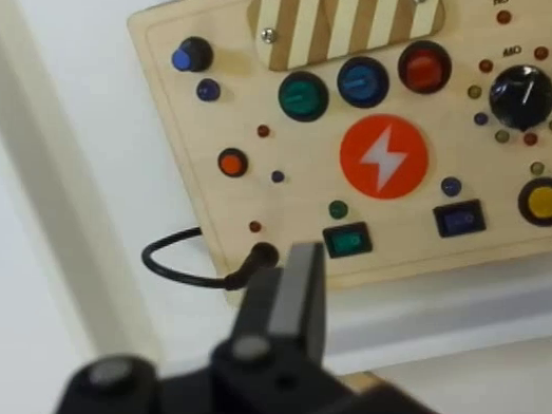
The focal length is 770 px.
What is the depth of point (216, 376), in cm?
11.3
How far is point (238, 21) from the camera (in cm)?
33.4
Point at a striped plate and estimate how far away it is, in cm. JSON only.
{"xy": [347, 11], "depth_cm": 32.0}
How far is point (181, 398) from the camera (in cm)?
11.2
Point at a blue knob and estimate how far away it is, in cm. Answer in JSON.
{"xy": [363, 82], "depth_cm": 32.7}
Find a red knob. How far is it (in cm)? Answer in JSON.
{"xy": [424, 68], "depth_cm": 32.0}
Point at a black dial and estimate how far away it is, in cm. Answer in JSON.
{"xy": [522, 98], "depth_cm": 31.3}
